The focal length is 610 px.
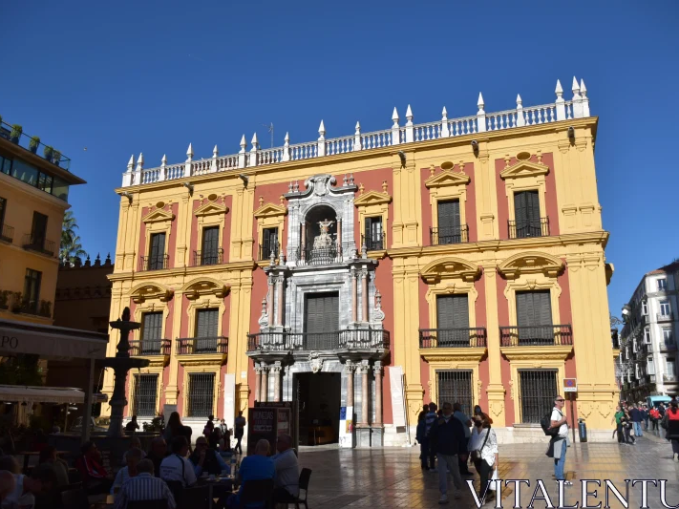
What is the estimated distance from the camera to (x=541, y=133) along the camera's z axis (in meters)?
25.1

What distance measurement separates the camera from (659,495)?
10.1 metres

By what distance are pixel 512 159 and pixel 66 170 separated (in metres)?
21.3

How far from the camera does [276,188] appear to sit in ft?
94.6

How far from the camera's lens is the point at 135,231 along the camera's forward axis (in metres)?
31.0

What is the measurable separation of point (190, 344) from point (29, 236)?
8.95 metres

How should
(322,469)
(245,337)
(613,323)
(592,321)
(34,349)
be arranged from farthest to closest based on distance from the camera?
1. (613,323)
2. (245,337)
3. (592,321)
4. (322,469)
5. (34,349)

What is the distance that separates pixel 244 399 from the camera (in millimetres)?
26622

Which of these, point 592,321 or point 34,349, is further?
point 592,321

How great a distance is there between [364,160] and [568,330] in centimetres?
1126

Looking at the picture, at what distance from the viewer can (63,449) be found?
13050 mm

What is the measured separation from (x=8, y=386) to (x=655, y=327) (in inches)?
2294

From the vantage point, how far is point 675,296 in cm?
5837

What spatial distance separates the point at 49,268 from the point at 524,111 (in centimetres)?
2295

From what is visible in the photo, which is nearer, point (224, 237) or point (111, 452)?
point (111, 452)

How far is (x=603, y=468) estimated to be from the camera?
14.0 meters

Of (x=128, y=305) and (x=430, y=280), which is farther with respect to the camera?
(x=128, y=305)

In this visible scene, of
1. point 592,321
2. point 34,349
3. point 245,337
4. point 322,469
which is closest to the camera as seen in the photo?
point 34,349

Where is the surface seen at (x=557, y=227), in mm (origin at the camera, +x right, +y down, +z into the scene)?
(8611, -1059, 24194)

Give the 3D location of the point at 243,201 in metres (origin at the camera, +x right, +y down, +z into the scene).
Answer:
(-4.60, -2.51, 29.20)

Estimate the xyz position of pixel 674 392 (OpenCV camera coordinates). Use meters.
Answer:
(31.65, 12.98, 57.78)

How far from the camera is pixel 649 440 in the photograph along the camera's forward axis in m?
23.9

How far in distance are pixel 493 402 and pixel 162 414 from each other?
14.3m
